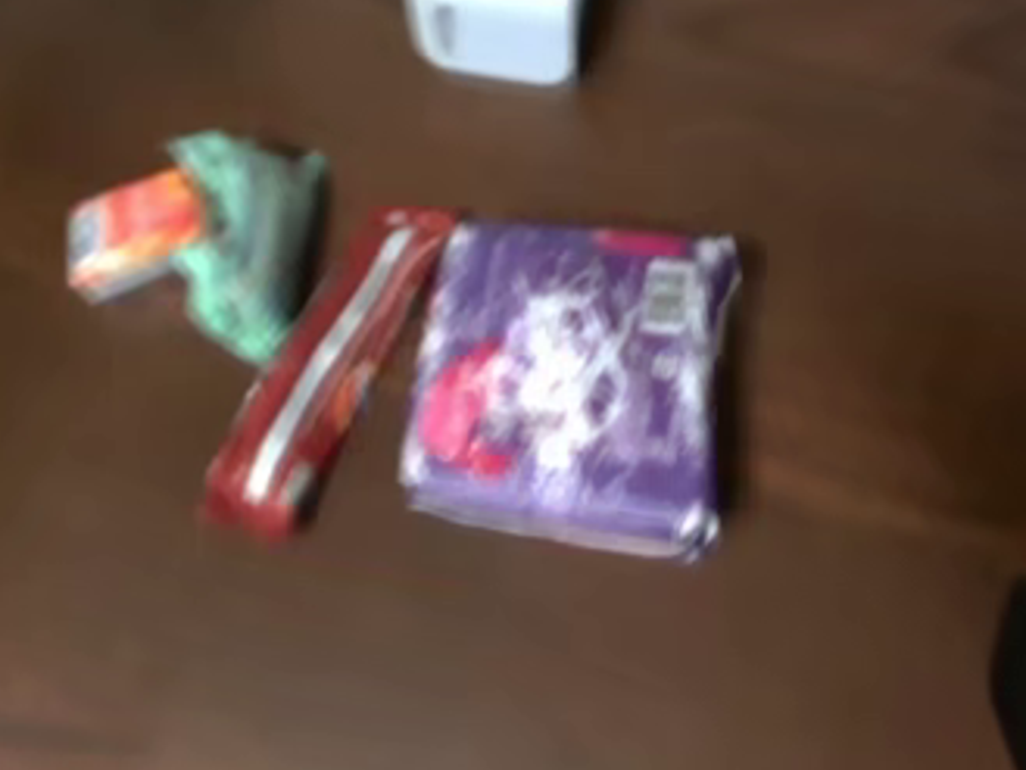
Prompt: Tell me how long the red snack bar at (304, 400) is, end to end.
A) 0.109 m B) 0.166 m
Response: B

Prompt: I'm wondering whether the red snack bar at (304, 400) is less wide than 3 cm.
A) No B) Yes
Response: A

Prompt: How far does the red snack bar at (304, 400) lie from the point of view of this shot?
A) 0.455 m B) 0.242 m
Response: A

